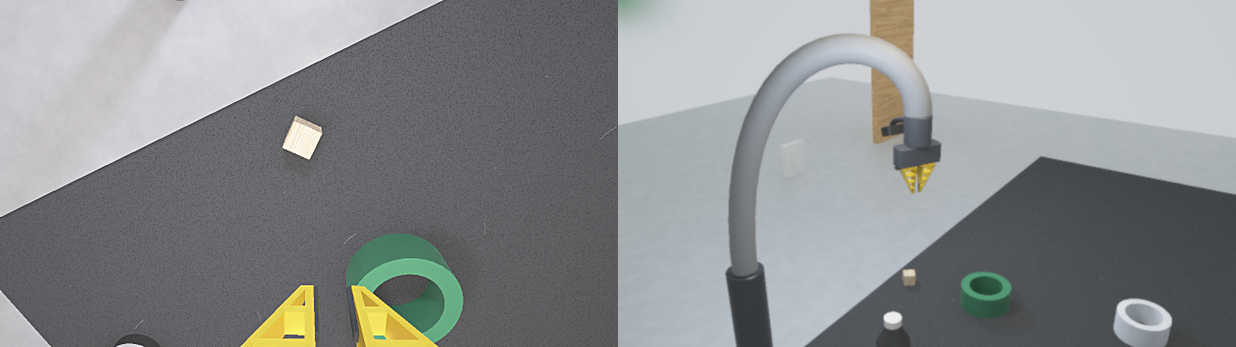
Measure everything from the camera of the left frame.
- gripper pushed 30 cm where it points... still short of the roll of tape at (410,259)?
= no
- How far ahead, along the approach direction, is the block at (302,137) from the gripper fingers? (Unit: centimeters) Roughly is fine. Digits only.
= 21
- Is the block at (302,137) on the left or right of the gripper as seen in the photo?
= left
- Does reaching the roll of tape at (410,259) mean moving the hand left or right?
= right
